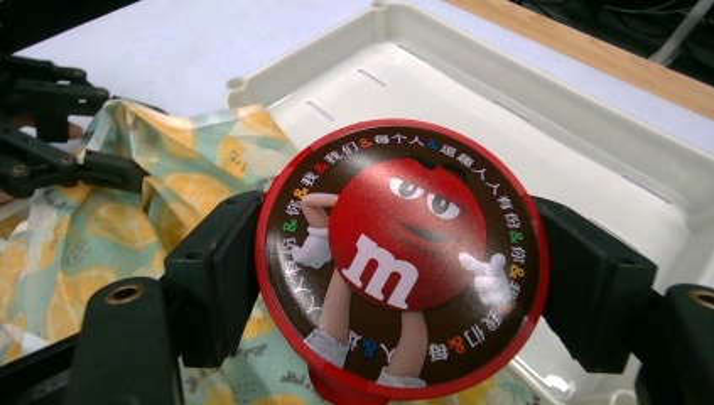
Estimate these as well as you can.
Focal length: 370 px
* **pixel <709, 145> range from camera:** 11.6 inches.
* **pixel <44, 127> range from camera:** 9.8 inches.
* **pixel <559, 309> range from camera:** 3.2 inches.
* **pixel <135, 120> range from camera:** 8.5 inches.
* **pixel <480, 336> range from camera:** 3.0 inches.
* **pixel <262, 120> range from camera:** 8.5 inches.
